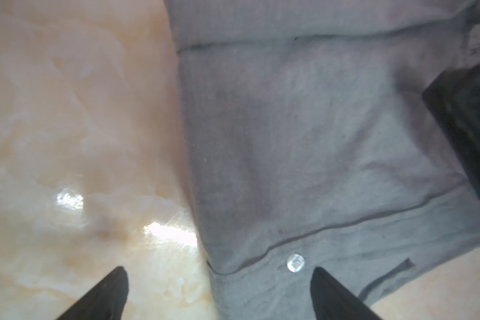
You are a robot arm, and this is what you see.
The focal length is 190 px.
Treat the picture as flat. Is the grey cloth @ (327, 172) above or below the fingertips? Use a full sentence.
The grey cloth @ (327, 172) appears above the fingertips in the picture.
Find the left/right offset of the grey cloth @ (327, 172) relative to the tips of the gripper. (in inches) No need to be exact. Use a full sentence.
To line the gripper up with the grey cloth @ (327, 172), it needs to move 3 inches to the right.
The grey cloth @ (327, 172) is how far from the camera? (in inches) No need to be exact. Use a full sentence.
The estimated depth of the grey cloth @ (327, 172) from the camera is 5 inches.
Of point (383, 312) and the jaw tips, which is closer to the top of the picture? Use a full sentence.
The jaw tips are nearer the top of the picture than point (383, 312).
